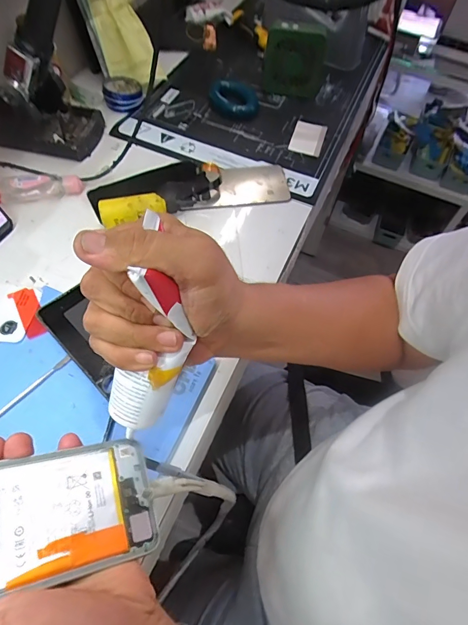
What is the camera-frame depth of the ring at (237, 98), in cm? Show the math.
Opposite edges: (209, 100), (258, 100)
Actual span across the view: about 8.3 cm
Span in the image = 258 - 209 = 49 px
Focal length: about 390 px
Depth = focal length * actual span / span in the image = 390 * 8.3 / 49 = 66.1 cm
